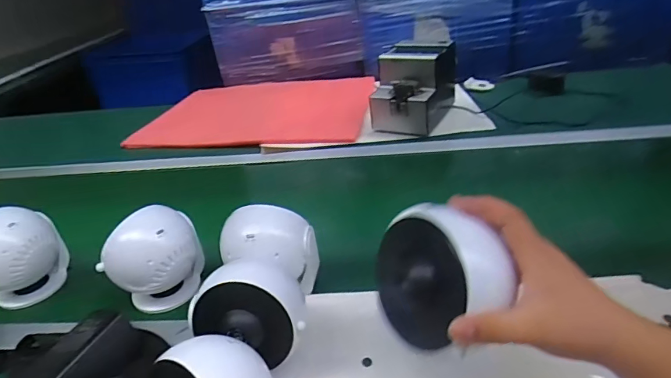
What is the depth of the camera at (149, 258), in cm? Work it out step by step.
Edges: (118, 224), (194, 295)
Physical size ≈ 12.9 cm
Size in the image = √((194 - 118)² + (295 - 224)²) = 104 px
Focal length ≈ 450 px
Distance from the camera = focal length × physical size / size in the image = 450 × 12.9 / 104 = 55.8 cm
